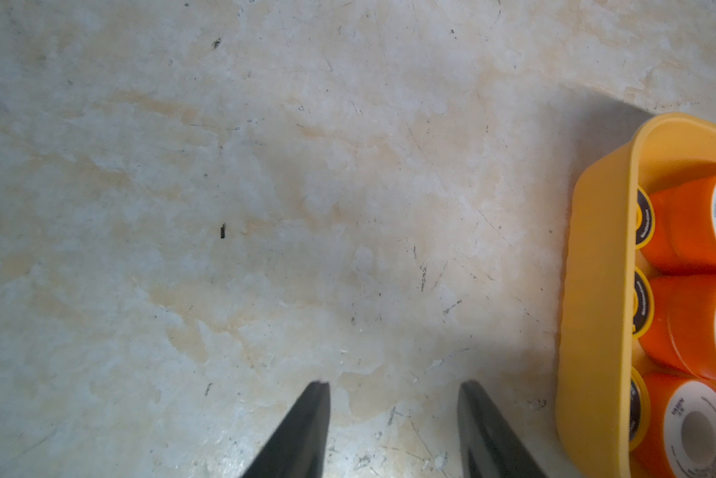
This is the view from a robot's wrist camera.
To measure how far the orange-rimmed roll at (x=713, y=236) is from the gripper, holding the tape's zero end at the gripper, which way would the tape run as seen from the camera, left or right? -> right
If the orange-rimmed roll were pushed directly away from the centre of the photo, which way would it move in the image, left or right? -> right
